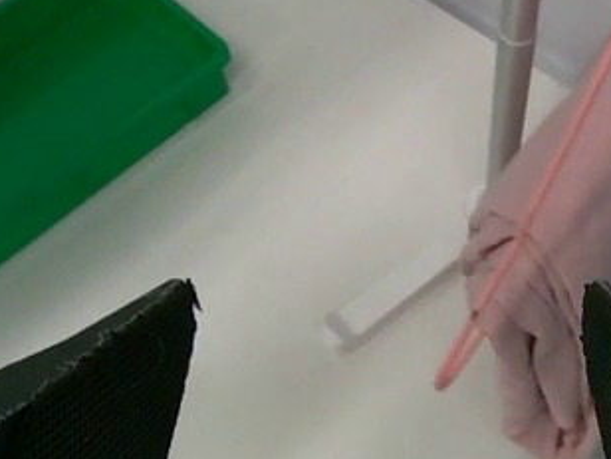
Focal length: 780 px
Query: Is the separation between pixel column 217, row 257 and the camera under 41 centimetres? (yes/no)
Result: No
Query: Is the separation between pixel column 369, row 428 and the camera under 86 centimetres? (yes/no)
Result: Yes
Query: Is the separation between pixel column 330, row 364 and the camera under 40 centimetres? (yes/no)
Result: No
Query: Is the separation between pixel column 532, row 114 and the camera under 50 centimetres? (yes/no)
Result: No
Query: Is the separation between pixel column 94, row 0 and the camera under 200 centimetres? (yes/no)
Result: Yes
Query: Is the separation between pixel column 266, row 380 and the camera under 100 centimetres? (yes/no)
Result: Yes
